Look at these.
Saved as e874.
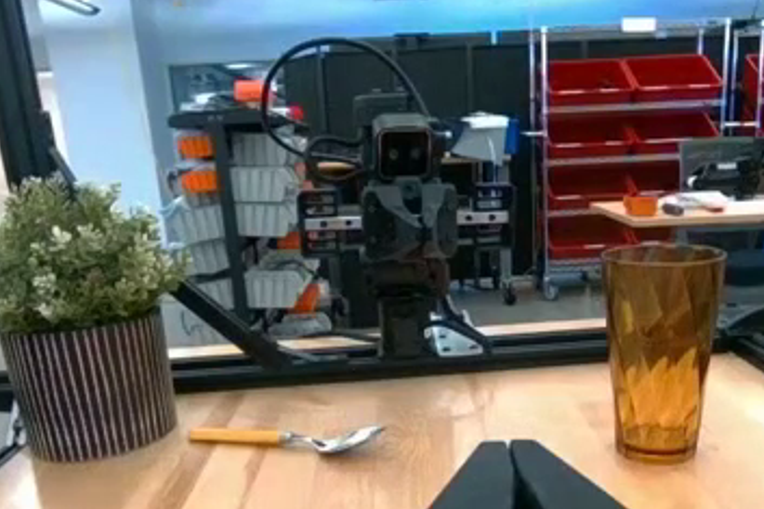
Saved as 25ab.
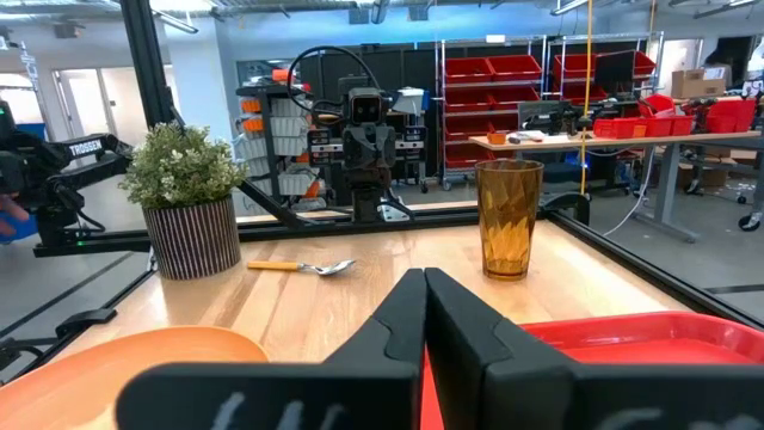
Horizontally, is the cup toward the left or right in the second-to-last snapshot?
right

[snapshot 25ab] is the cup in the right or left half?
right

